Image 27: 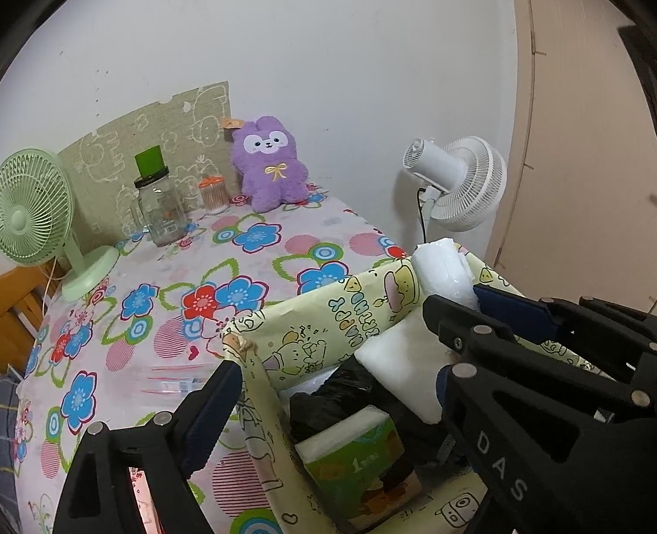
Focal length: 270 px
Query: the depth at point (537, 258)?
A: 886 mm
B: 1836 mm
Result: A
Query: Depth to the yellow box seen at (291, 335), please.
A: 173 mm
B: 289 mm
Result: A
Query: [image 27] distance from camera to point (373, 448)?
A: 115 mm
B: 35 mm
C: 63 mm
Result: A
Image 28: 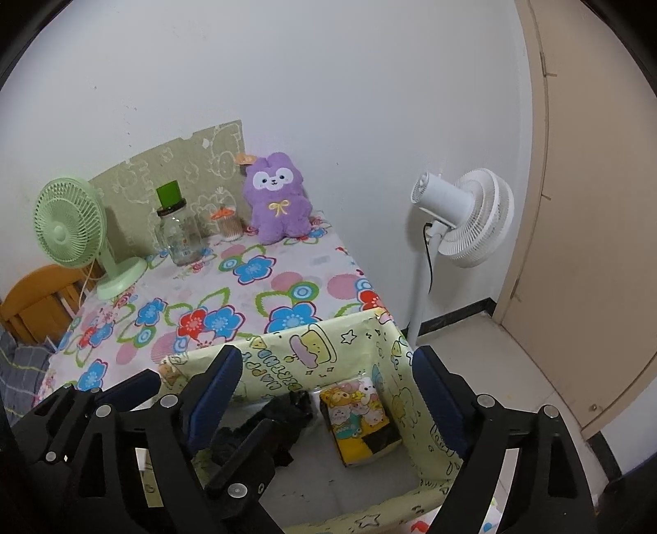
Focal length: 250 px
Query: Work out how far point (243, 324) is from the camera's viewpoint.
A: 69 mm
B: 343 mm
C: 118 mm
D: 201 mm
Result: B
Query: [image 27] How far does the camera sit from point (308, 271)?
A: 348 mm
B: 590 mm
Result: A
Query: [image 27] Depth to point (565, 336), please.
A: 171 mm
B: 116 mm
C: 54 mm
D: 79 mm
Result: D
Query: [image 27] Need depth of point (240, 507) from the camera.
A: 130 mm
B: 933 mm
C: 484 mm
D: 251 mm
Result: A
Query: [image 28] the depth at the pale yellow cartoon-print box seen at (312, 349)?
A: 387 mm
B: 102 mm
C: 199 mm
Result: C
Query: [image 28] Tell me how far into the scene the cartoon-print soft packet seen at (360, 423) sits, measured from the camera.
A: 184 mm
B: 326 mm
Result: A
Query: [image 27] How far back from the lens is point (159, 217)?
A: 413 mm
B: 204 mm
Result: A
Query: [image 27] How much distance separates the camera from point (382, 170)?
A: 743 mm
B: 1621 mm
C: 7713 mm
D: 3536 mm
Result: A
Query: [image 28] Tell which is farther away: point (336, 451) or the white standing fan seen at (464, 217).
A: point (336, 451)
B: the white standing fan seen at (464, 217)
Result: B
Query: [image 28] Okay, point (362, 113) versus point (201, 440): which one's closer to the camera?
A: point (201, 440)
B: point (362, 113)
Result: A
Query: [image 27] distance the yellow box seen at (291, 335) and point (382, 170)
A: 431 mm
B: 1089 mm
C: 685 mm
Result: C
